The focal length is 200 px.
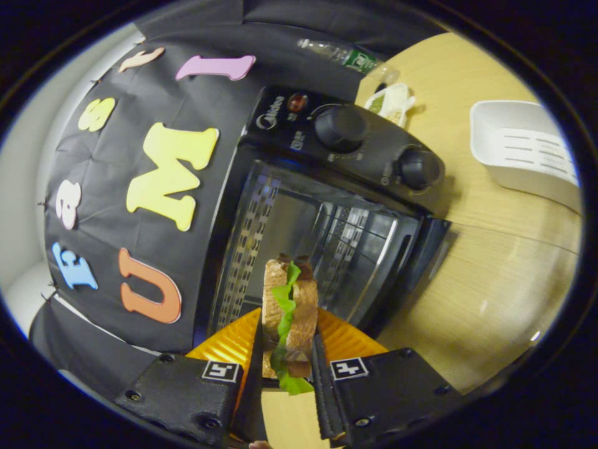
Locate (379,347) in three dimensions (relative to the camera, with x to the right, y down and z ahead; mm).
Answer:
(43, 69, 77)

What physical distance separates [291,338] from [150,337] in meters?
0.915

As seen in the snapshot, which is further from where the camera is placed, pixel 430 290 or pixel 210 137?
pixel 210 137

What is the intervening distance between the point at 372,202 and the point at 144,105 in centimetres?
84.9

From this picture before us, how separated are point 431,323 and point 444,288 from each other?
0.039 meters

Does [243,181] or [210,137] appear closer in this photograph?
[243,181]

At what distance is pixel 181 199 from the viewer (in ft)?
1.762

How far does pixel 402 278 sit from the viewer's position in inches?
6.66

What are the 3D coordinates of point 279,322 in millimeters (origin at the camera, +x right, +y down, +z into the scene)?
(-10, 64, 102)

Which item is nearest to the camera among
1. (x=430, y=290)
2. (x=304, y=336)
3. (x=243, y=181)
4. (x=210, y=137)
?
(x=304, y=336)

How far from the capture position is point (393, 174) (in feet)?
0.444

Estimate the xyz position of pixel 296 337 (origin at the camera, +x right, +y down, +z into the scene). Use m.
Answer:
(0.000, 0.071, 0.095)

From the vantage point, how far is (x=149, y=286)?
52.6cm

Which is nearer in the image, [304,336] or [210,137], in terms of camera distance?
[304,336]

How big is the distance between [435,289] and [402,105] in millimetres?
308

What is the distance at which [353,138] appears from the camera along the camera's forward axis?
0.362 ft

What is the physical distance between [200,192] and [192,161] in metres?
0.117

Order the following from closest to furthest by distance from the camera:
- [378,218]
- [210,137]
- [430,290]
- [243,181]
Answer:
[243,181], [430,290], [378,218], [210,137]

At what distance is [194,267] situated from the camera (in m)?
0.558

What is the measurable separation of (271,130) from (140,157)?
677 millimetres

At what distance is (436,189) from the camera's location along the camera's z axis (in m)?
0.148

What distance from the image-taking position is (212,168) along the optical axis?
1.755 ft

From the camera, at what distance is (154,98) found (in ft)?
1.441
